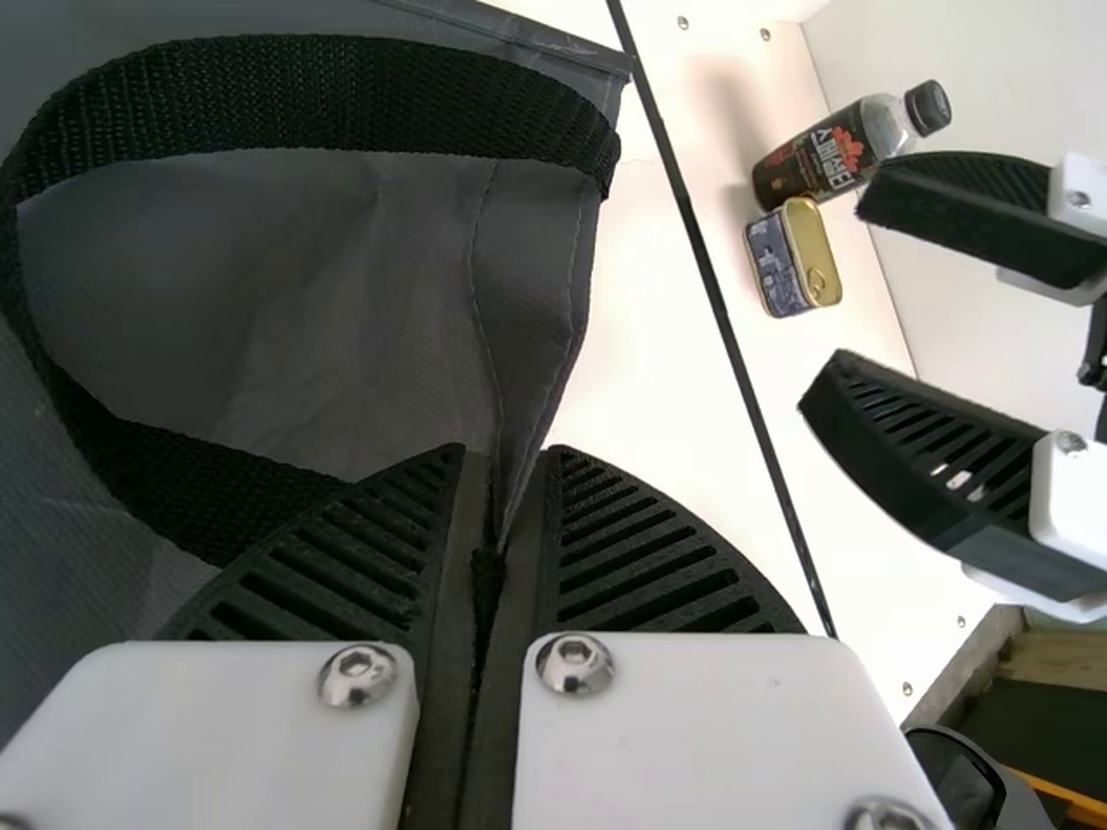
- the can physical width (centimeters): 6.6
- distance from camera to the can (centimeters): 58.2
